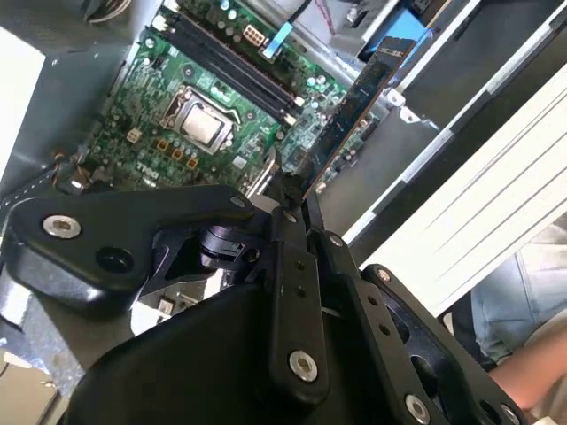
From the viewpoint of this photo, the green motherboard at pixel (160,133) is 38 cm away.
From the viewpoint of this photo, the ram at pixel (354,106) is 14 cm away.
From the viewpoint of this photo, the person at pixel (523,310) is 79 cm away.
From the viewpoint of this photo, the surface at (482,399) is 8 cm away.
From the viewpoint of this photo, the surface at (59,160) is 34 cm away.
